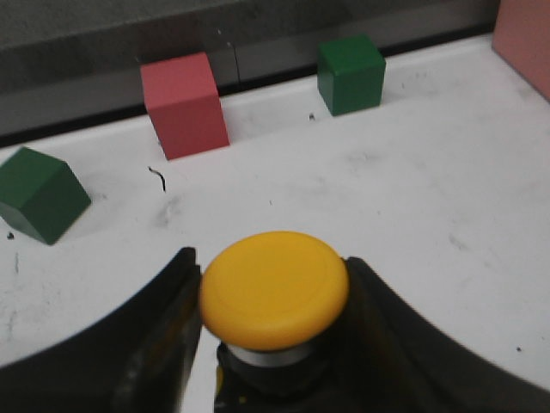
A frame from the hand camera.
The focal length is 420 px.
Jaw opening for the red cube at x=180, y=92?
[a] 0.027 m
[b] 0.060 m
b
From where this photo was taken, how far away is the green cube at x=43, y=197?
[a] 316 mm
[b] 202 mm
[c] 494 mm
a
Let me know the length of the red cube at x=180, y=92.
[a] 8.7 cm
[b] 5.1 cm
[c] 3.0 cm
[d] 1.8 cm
a
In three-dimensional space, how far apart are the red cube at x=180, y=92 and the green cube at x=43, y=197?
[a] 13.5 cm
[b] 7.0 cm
a
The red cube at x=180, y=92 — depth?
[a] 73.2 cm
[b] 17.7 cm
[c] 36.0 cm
c
